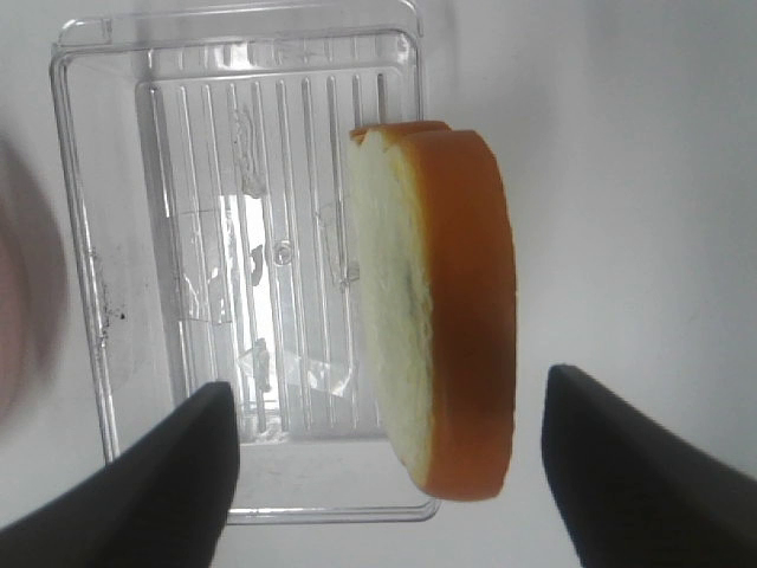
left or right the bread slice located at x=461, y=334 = right
